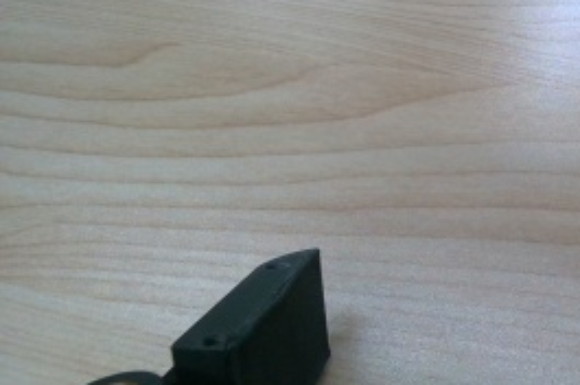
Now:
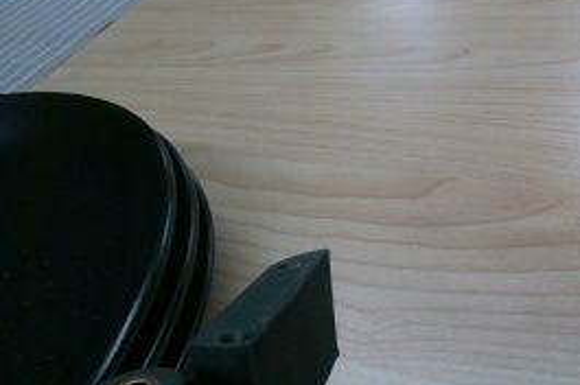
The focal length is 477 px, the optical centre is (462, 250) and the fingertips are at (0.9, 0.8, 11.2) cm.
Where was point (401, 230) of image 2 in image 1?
[86, 105]
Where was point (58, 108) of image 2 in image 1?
out of view
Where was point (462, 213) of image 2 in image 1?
[174, 85]
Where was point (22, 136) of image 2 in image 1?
out of view
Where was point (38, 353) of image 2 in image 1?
out of view
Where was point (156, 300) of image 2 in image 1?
out of view
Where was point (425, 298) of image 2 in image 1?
[91, 189]
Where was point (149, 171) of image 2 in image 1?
out of view
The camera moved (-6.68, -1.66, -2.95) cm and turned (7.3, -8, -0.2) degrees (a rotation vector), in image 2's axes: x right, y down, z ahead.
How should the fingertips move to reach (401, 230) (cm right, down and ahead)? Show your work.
Match in image 1: (86, 105)
Lens distortion: small
Without the rotation = (86, 105) rotated by (-7.3, 8, 0.2) degrees = (193, 178)
Shift in x = 193 - 401 = -208 px
Pixels from centre = 193 - 462 = -269 px
Depth = (focal length * move right - pixels from centre * move ahead) / shift = (477 * (-6.68) - (-269) * (-2.95)) / (-208) = (-3186.36 - 793.55) / (-208) = -3979.91 / (-208) = 19.1 cm
Right of the camera = (x - centre x) * depth / focal length = (401 - 462) * 19.1 / 477 = -2.4 cm
Down from the camera = (y - centre y) * depth / focal length = (230 - 250) * 19.1 / 477 = -0.8 cm
Offset = (right, down, depth) - fingertips = (-2.4, -0.8, 19.1) - (0.9, 0.8, 11.2) = (-3.3, -1.6, 7.9) cm
Between the fingers? no
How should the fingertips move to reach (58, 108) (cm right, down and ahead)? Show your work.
Match in image 1: out of view, so can't triangulate
Estimated depth ~ 18.6 cm
Right of the camera ~ -15.9 cm
Down from the camera ~ -5.6 cm
Offset = (right, down, depth) - fingertips = (-15.9, -5.6, 18.6) - (0.9, 0.8, 11.2) = (-16.8, -6.4, 7.4) cm
Between the fingers? no
